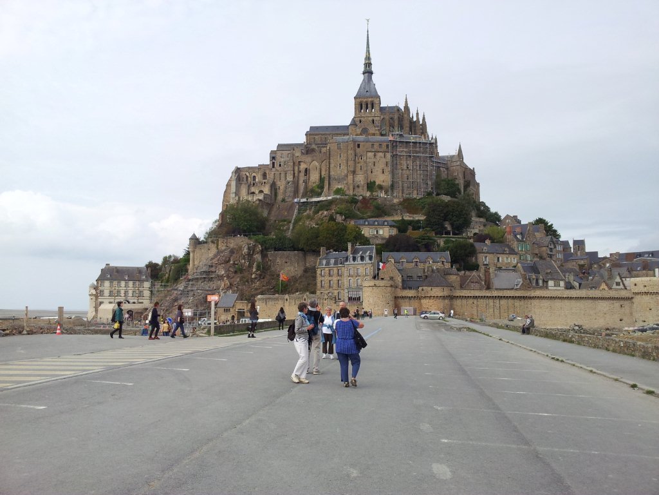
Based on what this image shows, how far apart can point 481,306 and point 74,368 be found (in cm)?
6165

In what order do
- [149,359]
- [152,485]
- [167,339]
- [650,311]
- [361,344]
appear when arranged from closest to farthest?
1. [152,485]
2. [361,344]
3. [149,359]
4. [167,339]
5. [650,311]

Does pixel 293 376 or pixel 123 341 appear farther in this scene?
pixel 123 341

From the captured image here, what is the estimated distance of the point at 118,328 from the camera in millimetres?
22000

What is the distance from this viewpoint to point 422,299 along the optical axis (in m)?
67.3

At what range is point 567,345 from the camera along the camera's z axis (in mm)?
21641

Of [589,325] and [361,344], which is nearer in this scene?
[361,344]

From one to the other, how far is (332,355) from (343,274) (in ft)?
189

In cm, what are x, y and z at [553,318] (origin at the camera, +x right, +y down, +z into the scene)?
(2691, 856, 6344)

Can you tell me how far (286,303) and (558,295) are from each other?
33.8m

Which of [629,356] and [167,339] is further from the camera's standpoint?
[167,339]

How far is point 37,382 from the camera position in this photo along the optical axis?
9094 millimetres

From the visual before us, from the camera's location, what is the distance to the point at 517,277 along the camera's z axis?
229ft

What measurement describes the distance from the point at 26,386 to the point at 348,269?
6448 centimetres

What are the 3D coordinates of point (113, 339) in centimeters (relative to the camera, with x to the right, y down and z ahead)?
(-872, 373, 2130)

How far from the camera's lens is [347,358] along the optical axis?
10.2 metres

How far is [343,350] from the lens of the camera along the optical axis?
10.2 meters

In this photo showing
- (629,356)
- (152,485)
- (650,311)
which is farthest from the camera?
(650,311)

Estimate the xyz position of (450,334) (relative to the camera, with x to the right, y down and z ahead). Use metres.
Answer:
(6.82, 4.89, 29.78)

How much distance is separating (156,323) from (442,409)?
52.7 feet

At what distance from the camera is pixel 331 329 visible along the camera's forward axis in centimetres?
1475

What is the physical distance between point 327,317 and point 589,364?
7.44m

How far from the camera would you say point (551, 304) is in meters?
63.8
